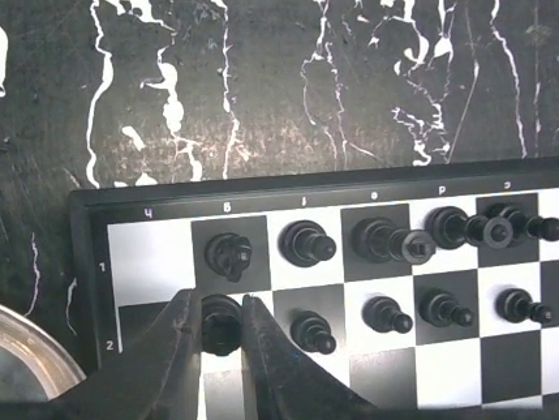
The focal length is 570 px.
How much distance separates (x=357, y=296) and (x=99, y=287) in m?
0.108

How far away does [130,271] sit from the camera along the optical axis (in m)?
0.220

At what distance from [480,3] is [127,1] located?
0.161 m

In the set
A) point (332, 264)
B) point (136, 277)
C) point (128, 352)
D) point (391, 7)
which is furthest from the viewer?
point (391, 7)

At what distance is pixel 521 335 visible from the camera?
267 mm

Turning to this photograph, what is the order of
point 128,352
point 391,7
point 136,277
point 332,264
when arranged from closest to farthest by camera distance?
point 128,352 → point 136,277 → point 332,264 → point 391,7

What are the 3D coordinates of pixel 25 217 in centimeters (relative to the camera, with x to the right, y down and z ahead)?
(-10.5, 0.3, 22.4)

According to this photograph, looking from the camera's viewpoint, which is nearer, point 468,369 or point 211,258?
point 211,258

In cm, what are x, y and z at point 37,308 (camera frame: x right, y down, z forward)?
(-10.2, 4.1, 22.6)

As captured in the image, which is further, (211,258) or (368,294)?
(368,294)

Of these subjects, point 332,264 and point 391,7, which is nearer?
point 332,264

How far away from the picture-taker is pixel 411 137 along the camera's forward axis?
0.879 ft

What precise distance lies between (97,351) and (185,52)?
0.129 metres

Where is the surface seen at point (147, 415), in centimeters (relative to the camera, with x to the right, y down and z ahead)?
(-1.6, 2.6, 6.8)

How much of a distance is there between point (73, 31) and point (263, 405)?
19.8 cm

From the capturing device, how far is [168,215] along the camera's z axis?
22.3 centimetres

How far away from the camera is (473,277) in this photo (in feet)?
0.849

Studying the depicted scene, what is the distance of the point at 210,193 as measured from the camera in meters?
0.228

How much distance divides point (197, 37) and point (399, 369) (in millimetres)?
168

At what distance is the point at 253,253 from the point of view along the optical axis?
0.233 meters

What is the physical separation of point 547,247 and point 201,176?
16.1 cm

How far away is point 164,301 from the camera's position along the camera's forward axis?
0.735 ft

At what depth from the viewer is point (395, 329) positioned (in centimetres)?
24.2
